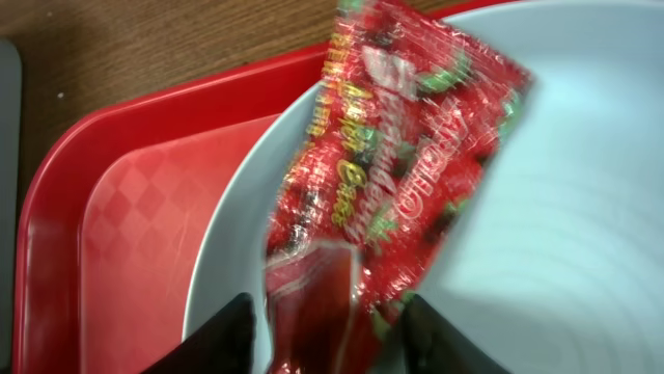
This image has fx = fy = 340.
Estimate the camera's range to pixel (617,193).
Approx. 9.0 centimetres
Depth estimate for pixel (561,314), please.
Approx. 9.1 centimetres
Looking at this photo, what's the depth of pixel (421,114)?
Approx. 8.7 centimetres
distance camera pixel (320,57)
Approx. 11.0 centimetres
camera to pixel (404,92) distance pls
Approx. 8.5 centimetres
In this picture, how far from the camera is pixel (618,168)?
Approx. 9.0 centimetres
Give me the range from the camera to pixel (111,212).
Approx. 14.5 centimetres
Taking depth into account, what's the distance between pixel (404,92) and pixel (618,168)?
Approx. 6.3 centimetres
